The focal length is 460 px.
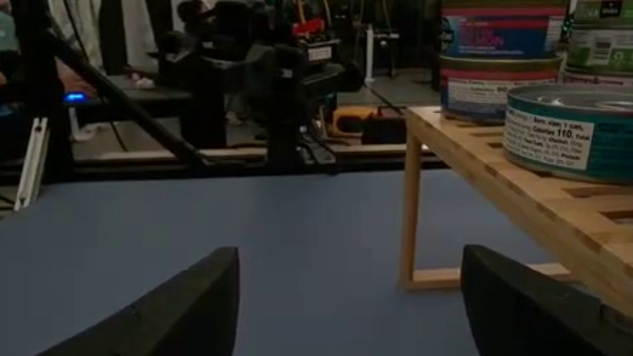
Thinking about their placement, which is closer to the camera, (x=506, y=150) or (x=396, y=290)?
(x=506, y=150)

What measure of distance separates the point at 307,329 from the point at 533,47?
26.8 centimetres

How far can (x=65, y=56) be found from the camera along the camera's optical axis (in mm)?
689

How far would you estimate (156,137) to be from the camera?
735 millimetres

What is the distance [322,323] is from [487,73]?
23.4cm

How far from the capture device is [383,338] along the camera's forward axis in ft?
1.219

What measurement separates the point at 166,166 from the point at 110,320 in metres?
0.730

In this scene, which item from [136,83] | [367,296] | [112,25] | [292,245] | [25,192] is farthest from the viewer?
[112,25]

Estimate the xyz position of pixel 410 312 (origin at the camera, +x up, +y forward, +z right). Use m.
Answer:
(-0.117, 0.404, 0.082)

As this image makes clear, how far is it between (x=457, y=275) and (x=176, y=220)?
1.134 ft

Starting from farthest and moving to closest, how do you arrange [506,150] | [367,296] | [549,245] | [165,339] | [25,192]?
[25,192] > [367,296] > [506,150] > [549,245] > [165,339]

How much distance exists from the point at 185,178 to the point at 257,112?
0.158m

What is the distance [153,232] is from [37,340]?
19.9 centimetres

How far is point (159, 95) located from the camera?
123.5cm

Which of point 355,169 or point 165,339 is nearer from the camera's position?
point 165,339

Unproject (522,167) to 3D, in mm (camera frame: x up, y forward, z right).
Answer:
(5, 233, 102)

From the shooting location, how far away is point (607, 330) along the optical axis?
6.7 centimetres

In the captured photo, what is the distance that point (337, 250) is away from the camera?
50.7cm

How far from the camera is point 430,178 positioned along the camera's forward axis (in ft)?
2.345

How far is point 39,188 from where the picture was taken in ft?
2.224

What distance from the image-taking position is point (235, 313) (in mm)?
100

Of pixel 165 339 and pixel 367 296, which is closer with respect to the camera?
pixel 165 339

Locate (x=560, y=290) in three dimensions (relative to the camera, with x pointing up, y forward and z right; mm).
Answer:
(-20, 81, 42)
